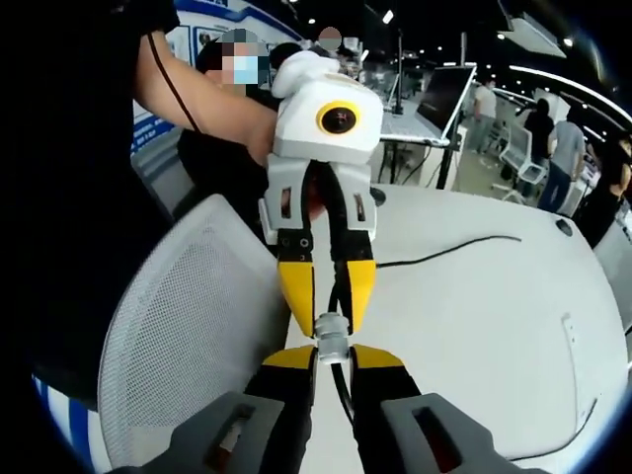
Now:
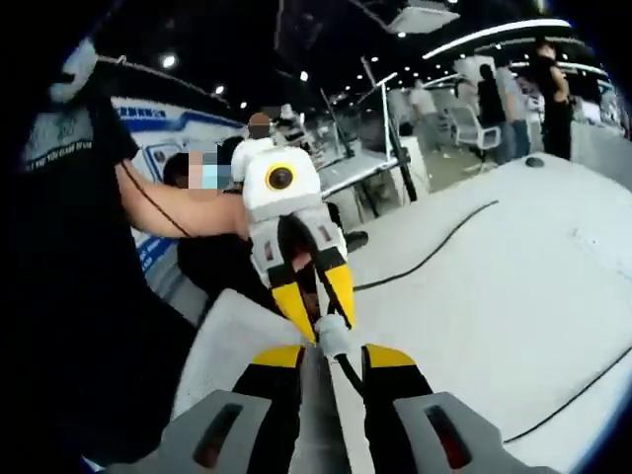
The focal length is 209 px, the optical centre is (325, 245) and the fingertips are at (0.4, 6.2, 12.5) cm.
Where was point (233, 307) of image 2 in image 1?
[216, 216]
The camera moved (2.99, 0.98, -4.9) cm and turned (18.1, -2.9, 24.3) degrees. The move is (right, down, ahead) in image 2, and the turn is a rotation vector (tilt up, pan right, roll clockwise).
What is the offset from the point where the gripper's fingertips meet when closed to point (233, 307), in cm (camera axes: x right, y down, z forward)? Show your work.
Match in image 1: (216, 216)
Lens distortion: too large to triangulate
Depth ≈ 32.5 cm
Right of the camera ≈ -15.8 cm
Down from the camera ≈ 10.8 cm
From the fingertips = (right, down, depth) - fingertips = (-15.8, 10.8, 32.5) - (0.4, 6.2, 12.5) = (-16.2, 4.6, 20.0) cm
Between the fingers? no
